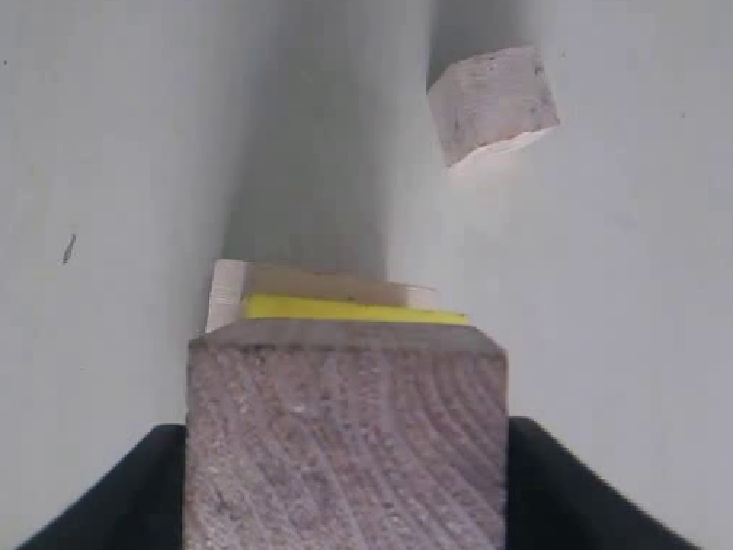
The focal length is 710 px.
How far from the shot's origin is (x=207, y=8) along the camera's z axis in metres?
0.34

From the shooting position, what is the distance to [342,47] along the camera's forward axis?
13.81 inches

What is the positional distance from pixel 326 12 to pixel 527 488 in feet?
0.97

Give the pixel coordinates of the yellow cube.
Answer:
(351,309)

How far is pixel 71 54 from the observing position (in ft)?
1.07

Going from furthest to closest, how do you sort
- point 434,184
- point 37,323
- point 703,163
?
point 703,163 → point 434,184 → point 37,323

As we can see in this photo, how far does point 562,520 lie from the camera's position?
93 mm

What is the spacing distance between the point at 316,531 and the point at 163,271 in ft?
0.85

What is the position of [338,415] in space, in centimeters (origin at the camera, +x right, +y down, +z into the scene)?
(-0.4, 1.9, 9.8)

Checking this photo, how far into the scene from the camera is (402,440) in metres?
0.10

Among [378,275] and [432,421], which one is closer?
[432,421]

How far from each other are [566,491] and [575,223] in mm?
288

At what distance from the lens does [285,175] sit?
0.34 metres

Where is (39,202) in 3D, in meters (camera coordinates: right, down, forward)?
(-0.146, -0.032, 0.317)

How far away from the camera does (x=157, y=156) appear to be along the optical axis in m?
0.33

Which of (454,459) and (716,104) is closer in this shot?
(454,459)

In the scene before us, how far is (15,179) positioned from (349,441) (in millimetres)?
275

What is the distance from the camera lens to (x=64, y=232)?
1.043 feet
